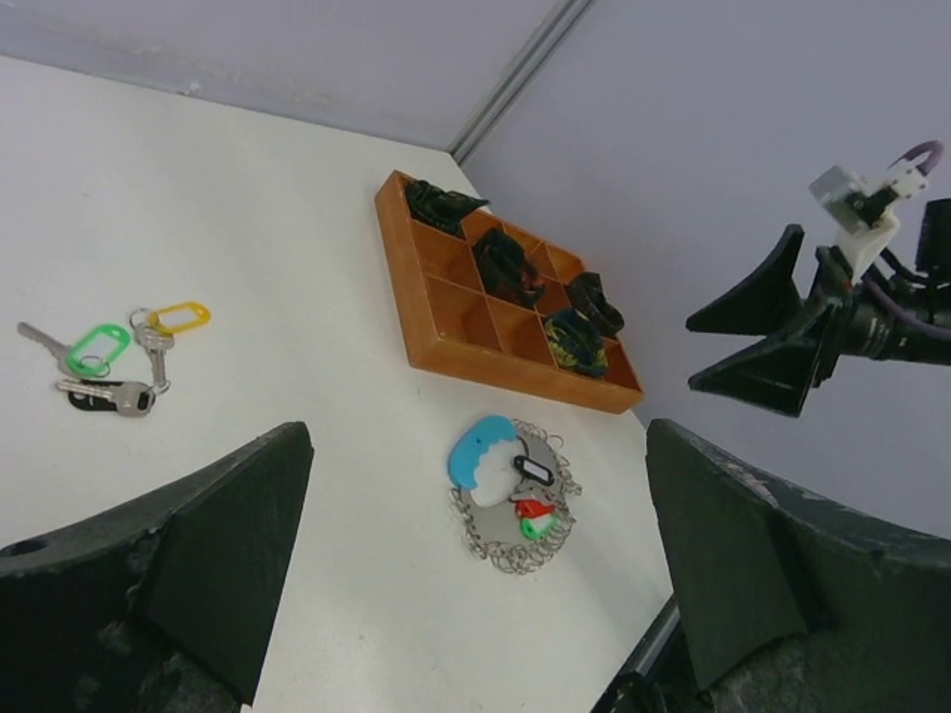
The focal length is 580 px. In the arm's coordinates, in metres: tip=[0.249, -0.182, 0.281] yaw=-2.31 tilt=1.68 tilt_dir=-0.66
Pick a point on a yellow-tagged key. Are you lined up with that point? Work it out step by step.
Yellow-tagged key: at (189, 315)
Going straight down, the gripper lands at: (169, 705)
Error right in the image ≈ -0.082 m, after correcting for the viewing angle (in raw pixels, the point is right of the landing spot)
Error up in the image ≈ 0.252 m
Image right, in the arm's axes = (cos(yaw), sin(yaw)) = (cos(-2.31), sin(-2.31)) = (-0.674, -0.739)
Image up, in the arm's axes = (-sin(yaw), cos(yaw)) = (0.739, -0.674)
Move = error right × image right + error up × image up = -0.082 × (-0.674, -0.739) + 0.252 × (0.739, -0.674) = (0.241, -0.109) m
Goal = tip + move = (0.249, -0.182) + (0.241, -0.109) = (0.490, -0.291) m
Distance to move = √(0.241² + (-0.109)²) = 0.265 m
Lined up (within 0.02 m)? 0.265 ≥ 0.02, so no
